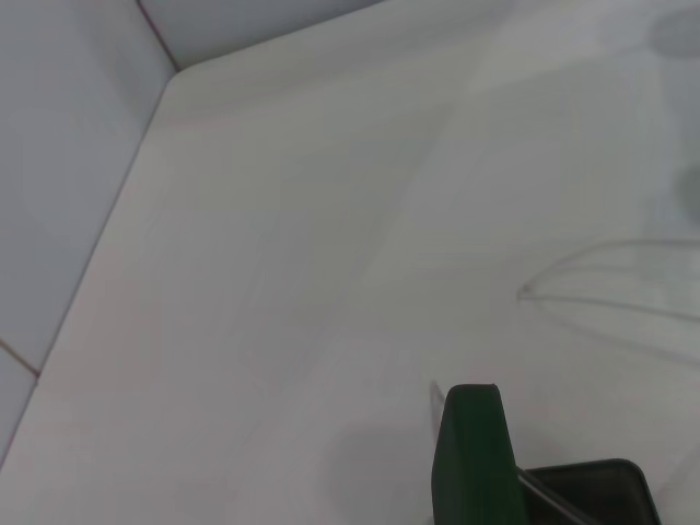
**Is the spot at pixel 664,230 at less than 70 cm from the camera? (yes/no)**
yes

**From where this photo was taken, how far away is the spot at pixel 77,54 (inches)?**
about 21.1 in

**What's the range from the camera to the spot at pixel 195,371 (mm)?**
about 400 mm

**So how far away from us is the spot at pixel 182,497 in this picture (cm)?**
about 34.2 cm

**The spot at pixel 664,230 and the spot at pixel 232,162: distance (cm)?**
about 33.1 cm

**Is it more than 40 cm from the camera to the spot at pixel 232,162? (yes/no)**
yes

